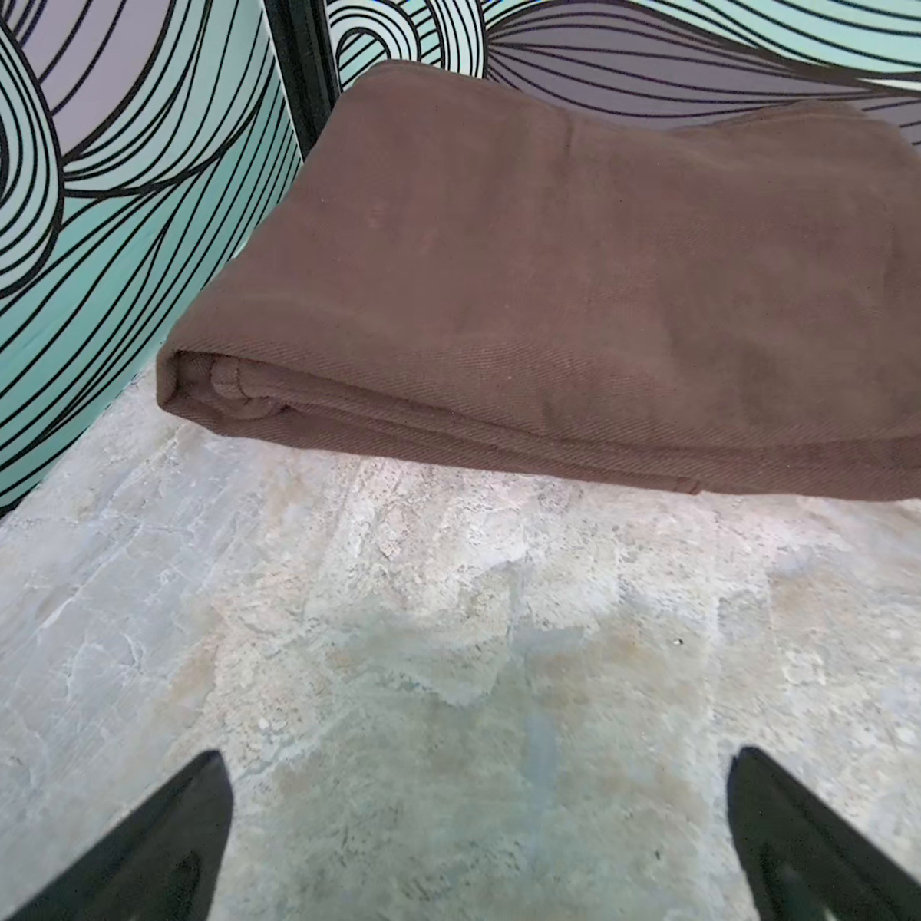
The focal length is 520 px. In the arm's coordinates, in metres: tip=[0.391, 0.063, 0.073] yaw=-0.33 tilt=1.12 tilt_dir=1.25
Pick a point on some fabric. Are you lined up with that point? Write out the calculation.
Fabric: pixel (532, 289)
Spot straight below the gripper: (476, 817)
Gap right in the image ≈ 0.027 m
Gap up in the image ≈ 0.196 m
Image right, in the arm's axes = (cos(yaw), sin(yaw)) = (cos(-0.33), sin(-0.33)) = (0.946, -0.324)
Image up, in the arm's axes = (-sin(yaw), cos(yaw)) = (0.324, 0.946)
Move = gap right * image right + gap up * image up = 0.027 * (0.946, -0.324) + 0.196 * (0.324, 0.946) = (0.089, 0.177) m
Target = tip + move = (0.391, 0.063) + (0.089, 0.177) = (0.480, 0.240) m
Length of the move = sqrt(0.089^2 + 0.177^2) = 0.198 m
Lined up (within 0.02 m)? 0.198 >= 0.02, so no
